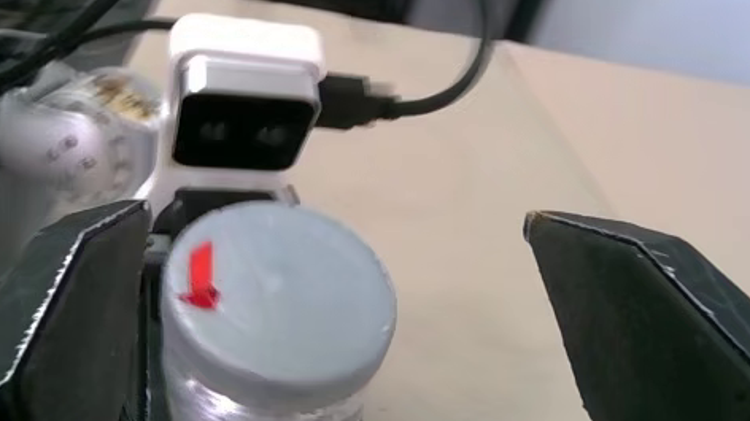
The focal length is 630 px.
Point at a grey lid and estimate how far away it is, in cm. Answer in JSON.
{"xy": [294, 336], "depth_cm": 11.9}
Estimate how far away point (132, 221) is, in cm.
9.4
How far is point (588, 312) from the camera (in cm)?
8.4
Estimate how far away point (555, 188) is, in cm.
49.7
